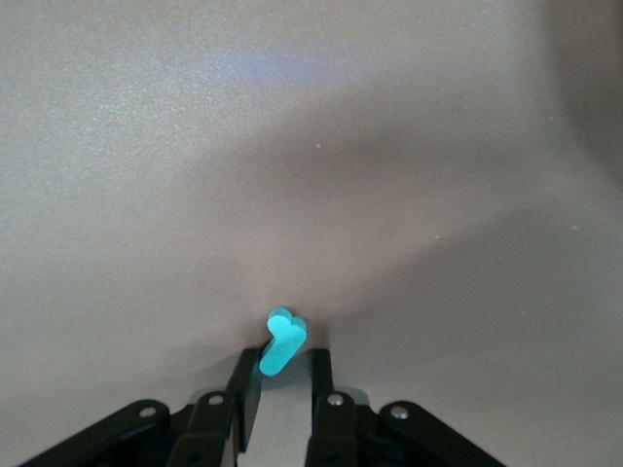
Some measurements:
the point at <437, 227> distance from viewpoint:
14.3 centimetres
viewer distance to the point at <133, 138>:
13.3 centimetres
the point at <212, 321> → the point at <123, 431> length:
5.6 centimetres
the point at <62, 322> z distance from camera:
15.2 centimetres
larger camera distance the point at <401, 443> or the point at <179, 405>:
The point at <179, 405>
